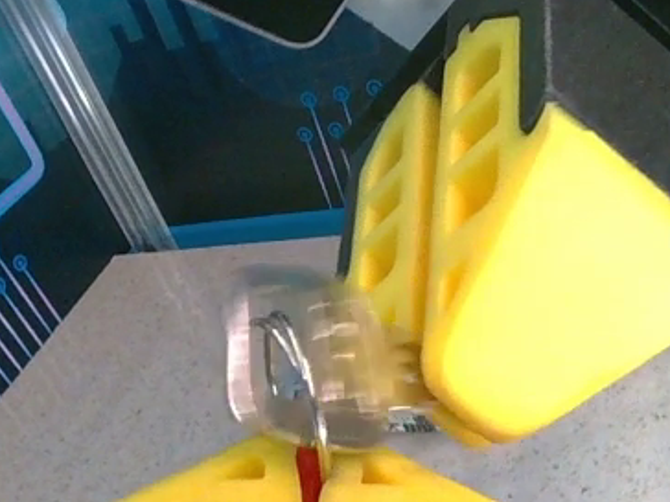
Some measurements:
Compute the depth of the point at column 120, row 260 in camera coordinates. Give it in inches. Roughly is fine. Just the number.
34
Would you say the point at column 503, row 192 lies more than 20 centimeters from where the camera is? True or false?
false
